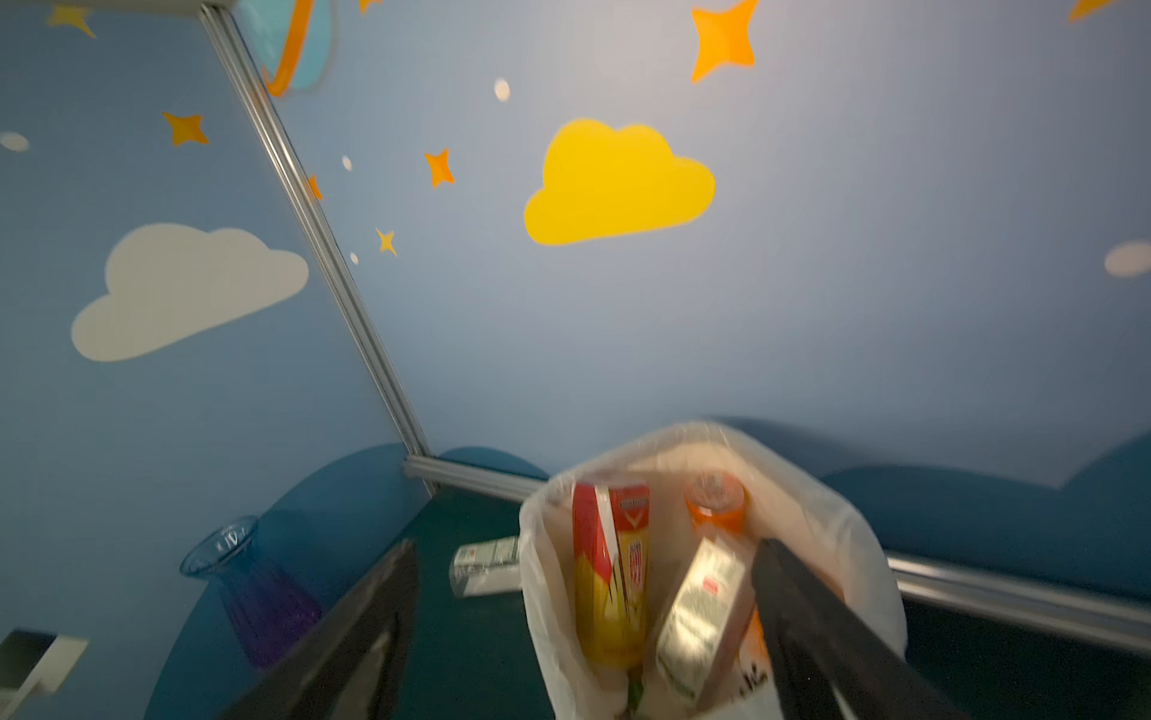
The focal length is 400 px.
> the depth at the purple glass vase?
about 25.8 in
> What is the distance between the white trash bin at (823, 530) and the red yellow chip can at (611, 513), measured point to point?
about 6.6 in
